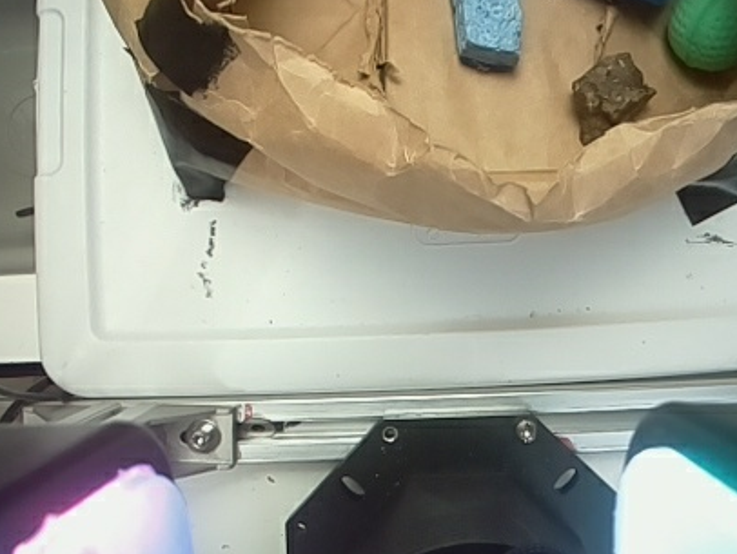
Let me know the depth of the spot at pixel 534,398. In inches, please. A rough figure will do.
About 11 in.

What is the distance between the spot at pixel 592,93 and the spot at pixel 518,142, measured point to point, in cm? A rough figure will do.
About 4 cm.

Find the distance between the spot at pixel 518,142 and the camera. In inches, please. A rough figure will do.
About 11 in.

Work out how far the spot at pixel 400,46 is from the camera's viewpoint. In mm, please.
About 272 mm.

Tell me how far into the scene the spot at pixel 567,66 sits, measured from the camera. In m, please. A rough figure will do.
About 0.27 m.

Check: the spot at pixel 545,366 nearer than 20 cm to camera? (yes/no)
No.

